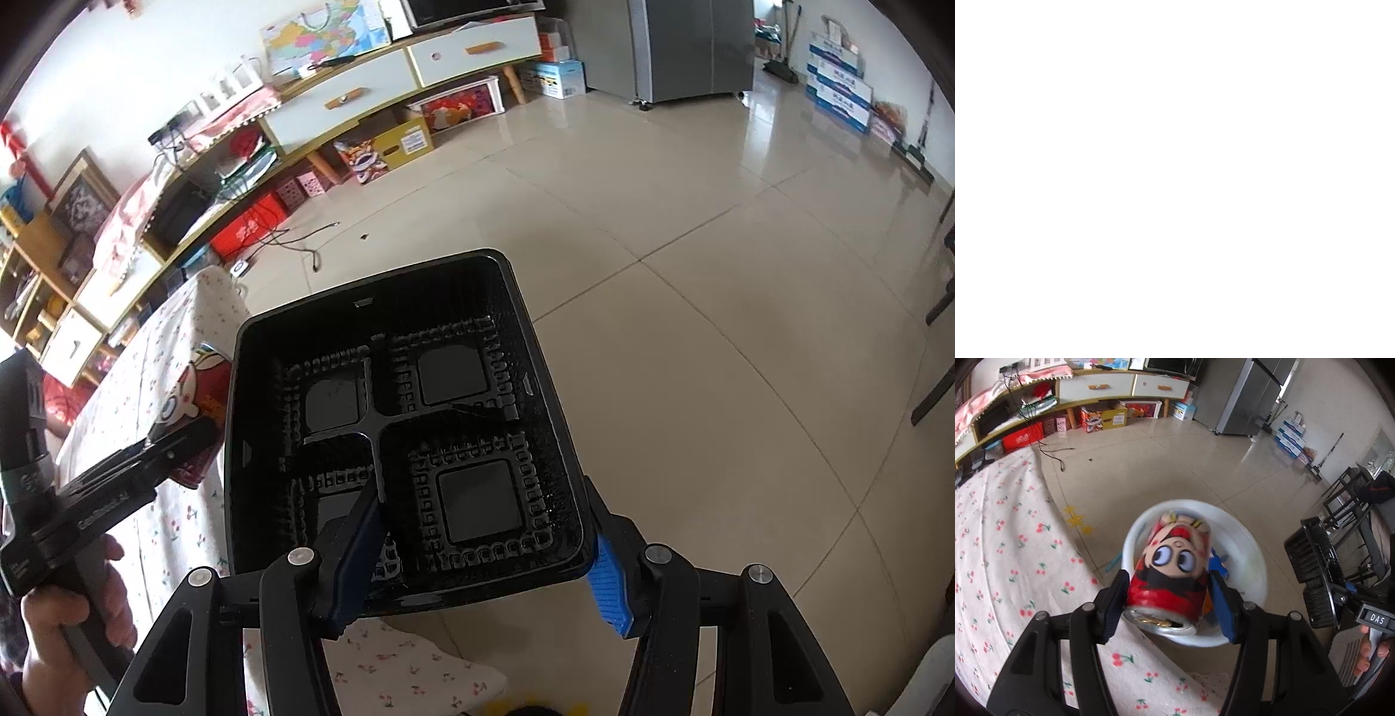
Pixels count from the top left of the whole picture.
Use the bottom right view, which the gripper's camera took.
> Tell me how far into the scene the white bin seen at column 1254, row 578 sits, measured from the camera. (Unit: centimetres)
20.9 cm
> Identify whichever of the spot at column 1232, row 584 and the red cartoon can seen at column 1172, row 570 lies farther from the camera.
The spot at column 1232, row 584
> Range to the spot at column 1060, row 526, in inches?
6.2 in
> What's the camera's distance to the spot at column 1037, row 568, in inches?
4.9 in
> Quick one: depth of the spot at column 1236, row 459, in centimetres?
107.6 cm
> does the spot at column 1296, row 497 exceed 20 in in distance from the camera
Yes
